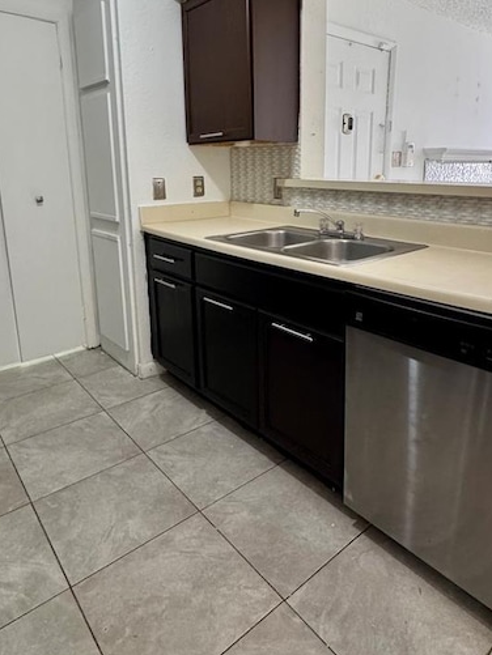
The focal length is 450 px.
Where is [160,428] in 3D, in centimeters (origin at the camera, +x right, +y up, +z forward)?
(-40, -44, 226)

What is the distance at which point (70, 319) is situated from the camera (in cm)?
305

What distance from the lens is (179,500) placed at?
1.83 meters

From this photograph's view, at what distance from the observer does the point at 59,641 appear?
138 cm

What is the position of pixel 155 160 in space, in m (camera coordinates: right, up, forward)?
(-0.51, 0.96, 2.41)

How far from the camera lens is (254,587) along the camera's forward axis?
4.89ft

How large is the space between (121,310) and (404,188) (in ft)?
5.72

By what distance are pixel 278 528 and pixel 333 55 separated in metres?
2.66

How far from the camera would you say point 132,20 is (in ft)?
6.93

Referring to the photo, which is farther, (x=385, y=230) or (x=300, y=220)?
(x=300, y=220)

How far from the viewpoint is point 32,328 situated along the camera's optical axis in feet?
9.61

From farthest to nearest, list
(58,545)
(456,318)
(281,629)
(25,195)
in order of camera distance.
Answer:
(25,195), (58,545), (281,629), (456,318)

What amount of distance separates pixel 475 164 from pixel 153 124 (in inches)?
127

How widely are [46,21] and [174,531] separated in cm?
272

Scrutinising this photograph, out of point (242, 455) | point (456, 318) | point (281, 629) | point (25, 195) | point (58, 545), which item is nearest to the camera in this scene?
point (456, 318)

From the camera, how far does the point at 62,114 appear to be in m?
2.61

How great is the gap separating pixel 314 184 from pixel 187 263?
2.52ft

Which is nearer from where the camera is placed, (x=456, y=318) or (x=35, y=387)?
(x=456, y=318)

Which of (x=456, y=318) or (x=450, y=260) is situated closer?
(x=456, y=318)

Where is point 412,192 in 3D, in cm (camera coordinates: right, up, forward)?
(71, 59, 180)

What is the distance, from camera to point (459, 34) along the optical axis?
346 cm

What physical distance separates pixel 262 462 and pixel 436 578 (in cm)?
76

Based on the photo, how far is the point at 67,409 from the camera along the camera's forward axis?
2456 millimetres
